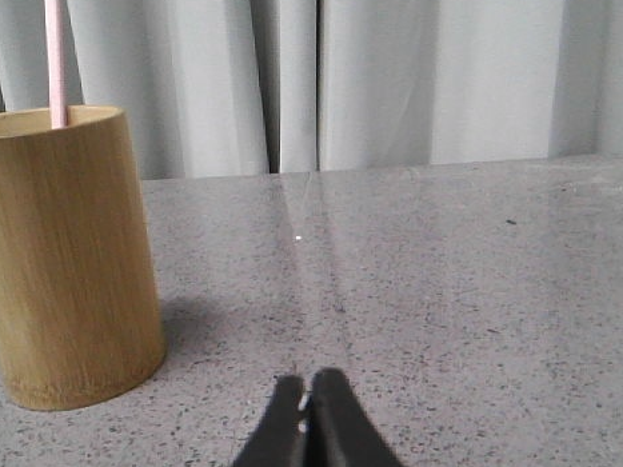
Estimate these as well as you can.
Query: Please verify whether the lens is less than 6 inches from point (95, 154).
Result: No.
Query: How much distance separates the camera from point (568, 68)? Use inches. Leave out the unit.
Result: 25.2
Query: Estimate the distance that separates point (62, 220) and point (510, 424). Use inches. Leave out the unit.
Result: 8.0
